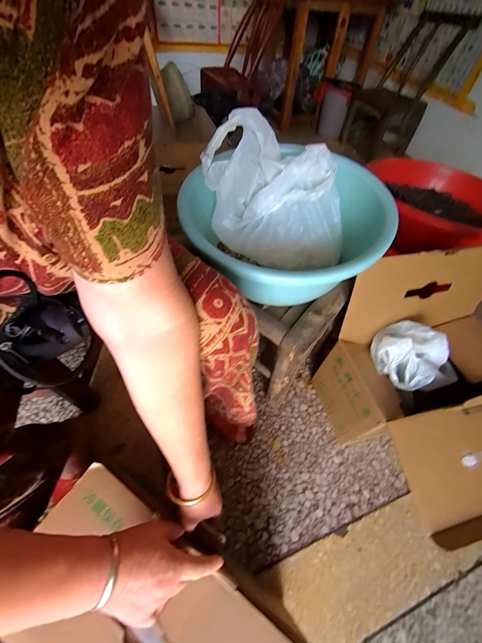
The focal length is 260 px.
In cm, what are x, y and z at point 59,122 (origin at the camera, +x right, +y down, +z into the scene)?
(-8.6, -9.4, 12.4)

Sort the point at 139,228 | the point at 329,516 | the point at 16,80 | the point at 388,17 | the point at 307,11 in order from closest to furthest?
the point at 16,80 < the point at 139,228 < the point at 329,516 < the point at 388,17 < the point at 307,11

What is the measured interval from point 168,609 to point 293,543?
0.320m

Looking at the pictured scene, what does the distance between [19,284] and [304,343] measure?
15.68 inches

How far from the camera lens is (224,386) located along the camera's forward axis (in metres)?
0.451

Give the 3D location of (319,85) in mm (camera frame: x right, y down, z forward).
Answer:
(578, -1733, 1916)

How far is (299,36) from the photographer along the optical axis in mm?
1798

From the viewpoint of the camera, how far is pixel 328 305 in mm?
510

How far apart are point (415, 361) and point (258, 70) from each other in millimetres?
2704

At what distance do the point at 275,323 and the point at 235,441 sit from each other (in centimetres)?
31.5

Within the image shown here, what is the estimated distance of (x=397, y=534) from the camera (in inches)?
21.83

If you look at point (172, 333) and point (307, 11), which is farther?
point (307, 11)

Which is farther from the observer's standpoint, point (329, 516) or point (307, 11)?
point (307, 11)

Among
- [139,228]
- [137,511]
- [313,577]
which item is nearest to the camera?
[139,228]

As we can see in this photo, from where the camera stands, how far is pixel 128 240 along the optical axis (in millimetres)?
185

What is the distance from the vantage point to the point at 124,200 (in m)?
0.170

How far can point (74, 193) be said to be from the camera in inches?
6.13

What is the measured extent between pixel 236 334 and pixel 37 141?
0.215 m

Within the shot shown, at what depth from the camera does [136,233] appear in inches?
7.34

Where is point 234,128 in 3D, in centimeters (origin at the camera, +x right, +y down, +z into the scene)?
(-1.0, -29.6, 40.0)

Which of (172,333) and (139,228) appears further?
(172,333)

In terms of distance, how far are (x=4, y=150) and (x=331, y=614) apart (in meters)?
0.776

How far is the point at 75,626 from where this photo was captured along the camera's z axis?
299mm
